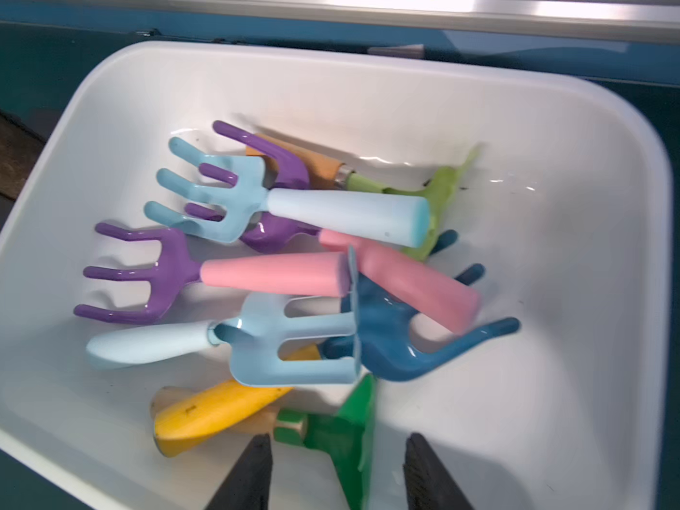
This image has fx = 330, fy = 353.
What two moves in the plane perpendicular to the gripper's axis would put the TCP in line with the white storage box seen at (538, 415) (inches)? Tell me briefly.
Move the gripper 4 in right and 2 in down.
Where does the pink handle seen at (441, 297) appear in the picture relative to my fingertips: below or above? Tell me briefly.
In the picture, the pink handle seen at (441, 297) is above the fingertips.
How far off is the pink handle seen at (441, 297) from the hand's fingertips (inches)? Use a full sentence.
Right now, the pink handle seen at (441, 297) is 4 in from the gripper tips.
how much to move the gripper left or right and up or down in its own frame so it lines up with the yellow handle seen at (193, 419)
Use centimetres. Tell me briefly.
You'd move 8 cm left and 6 cm down.
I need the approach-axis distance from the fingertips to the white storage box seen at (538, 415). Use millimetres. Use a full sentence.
In the pointing direction, the distance still to close between the jaws and the white storage box seen at (538, 415) is 63 mm.
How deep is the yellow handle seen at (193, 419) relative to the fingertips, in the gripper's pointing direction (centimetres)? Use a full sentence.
Measured along the approach axis, the fingertips are short of the yellow handle seen at (193, 419) by 7 cm.
